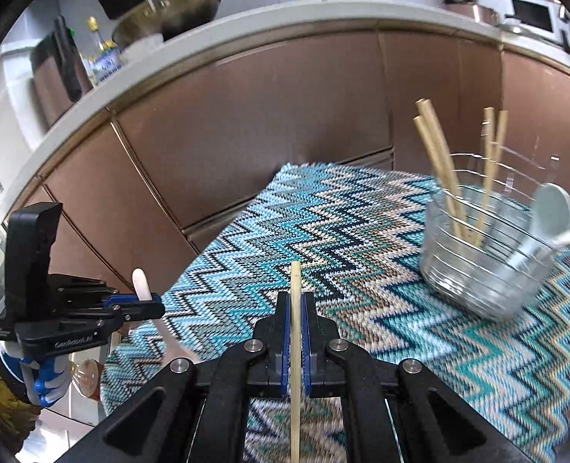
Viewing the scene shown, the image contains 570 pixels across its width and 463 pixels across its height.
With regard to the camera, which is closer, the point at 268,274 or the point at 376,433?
the point at 376,433

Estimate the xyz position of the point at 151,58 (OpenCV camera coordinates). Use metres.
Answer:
(-0.237, -0.304, 0.282)

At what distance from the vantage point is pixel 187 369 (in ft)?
0.23

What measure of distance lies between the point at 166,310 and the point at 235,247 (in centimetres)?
14.9

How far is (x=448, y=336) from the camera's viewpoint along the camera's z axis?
0.18m

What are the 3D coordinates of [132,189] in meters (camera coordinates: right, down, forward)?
(-0.328, -0.091, 0.427)

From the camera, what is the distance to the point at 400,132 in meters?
0.53

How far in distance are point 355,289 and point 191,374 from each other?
0.722ft

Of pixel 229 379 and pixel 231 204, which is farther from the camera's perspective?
pixel 231 204

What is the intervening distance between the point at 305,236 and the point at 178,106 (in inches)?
13.05

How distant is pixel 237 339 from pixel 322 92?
0.46 meters

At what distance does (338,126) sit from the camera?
47.9cm

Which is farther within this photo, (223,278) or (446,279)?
(223,278)

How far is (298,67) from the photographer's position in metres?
0.38

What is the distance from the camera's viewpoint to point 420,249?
0.27 metres

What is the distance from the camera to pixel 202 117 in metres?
0.39

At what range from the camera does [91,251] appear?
473 millimetres

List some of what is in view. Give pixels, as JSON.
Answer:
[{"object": "pale blue spoon", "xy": [547, 214]}, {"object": "clear glass holder", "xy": [482, 253]}, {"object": "wooden chopstick", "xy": [295, 322]}, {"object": "metal bowl", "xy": [167, 19]}]
